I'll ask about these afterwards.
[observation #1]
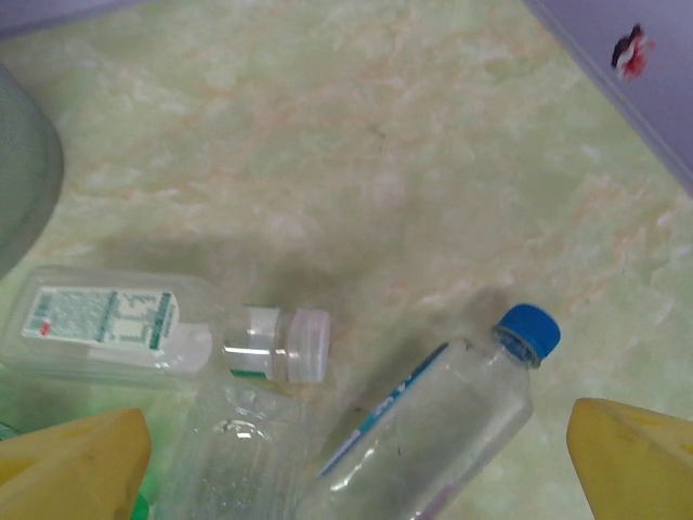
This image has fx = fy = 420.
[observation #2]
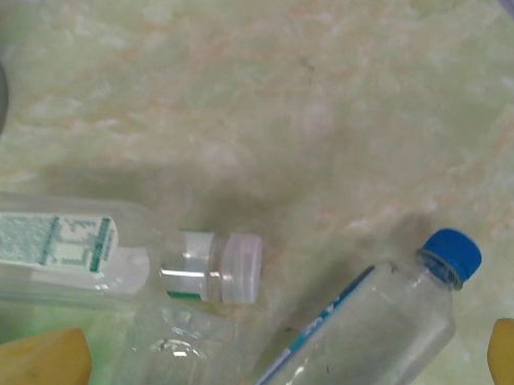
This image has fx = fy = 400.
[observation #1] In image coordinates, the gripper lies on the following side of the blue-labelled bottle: left.
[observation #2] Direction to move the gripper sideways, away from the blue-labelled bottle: left.
